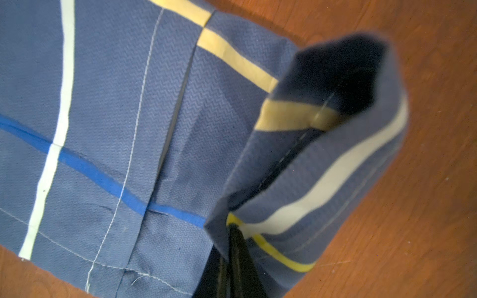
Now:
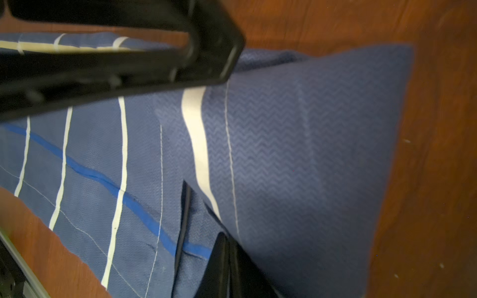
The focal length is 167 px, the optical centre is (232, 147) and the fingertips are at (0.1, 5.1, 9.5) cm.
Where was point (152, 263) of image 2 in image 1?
[109, 225]
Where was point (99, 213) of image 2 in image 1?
[9, 172]
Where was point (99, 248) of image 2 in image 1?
[11, 215]
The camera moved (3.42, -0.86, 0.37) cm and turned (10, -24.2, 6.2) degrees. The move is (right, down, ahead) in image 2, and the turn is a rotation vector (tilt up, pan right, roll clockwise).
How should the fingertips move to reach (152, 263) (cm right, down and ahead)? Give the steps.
In image 1: (109, 225)
Lens distortion: small
Corrected for the turn = (109, 225) rotated by (-10, 24.2, -6.2) degrees = (199, 254)
Disparity in x = 199 - 152 = 47 px
Pixels from centre = 199 - 232 = -33 px
Depth = (focal length * move right - pixels from centre * move ahead) / disparity = (167 * 3.42 - (-33) * 0.37) / 47 = (571.14 - (-12.21)) / 47 = 583.35 / 47 = 12.4 cm
Right of the camera ~ -5.9 cm
Down from the camera ~ 8.0 cm
From the fingertips = (right, down, depth) - fingertips = (-5.9, 8.0, 12.4) - (0.1, 5.1, 9.5) = (-6.0, 2.9, 2.9) cm
Between the fingers? no
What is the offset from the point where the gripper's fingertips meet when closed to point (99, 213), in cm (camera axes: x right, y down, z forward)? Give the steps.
In image 1: (9, 172)
Lens distortion: small
Corrected for the turn = (9, 172) rotated by (-10, 24.2, -6.2) degrees = (138, 204)
Disparity in x = 138 - 99 = 39 px
Pixels from centre = 138 - 232 = -94 px
Depth = (focal length * move right - pixels from centre * move ahead) / disparity = (167 * 3.42 - (-94) * 0.37) / 39 = (571.14 - (-34.78)) / 39 = 605.92 / 39 = 15.5 cm
Right of the camera ~ -12.3 cm
Down from the camera ~ 5.7 cm
From the fingertips = (right, down, depth) - fingertips = (-12.3, 5.7, 15.5) - (0.1, 5.1, 9.5) = (-12.4, 0.6, 6.0) cm
Between the fingers? no
